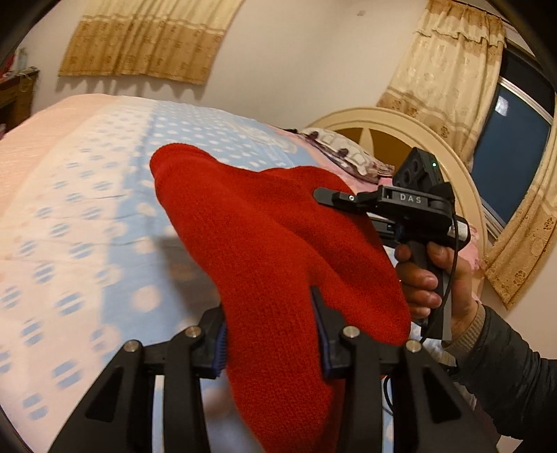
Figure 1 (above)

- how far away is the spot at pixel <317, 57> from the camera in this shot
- 165.3 centimeters from the camera.
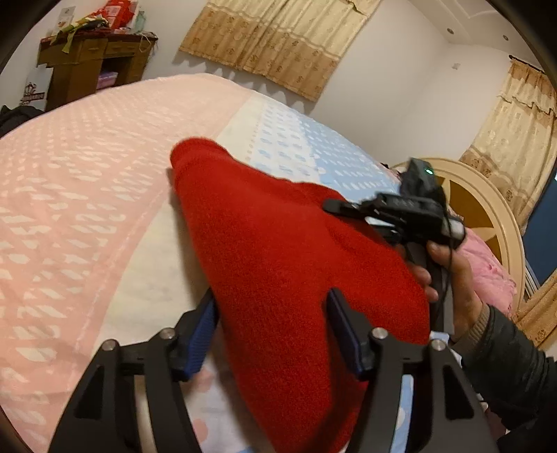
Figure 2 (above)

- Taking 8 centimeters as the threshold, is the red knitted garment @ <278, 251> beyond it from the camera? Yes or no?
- Yes.
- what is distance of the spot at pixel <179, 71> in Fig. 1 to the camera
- It's roughly 129.9 centimeters from the lens.
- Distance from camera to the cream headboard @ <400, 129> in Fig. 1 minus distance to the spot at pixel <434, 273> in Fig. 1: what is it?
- The cream headboard @ <400, 129> in Fig. 1 is farther by 91.0 centimeters.
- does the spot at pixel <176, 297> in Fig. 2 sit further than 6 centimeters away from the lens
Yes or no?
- Yes.
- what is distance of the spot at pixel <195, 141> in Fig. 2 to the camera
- Approximately 19.1 centimeters.
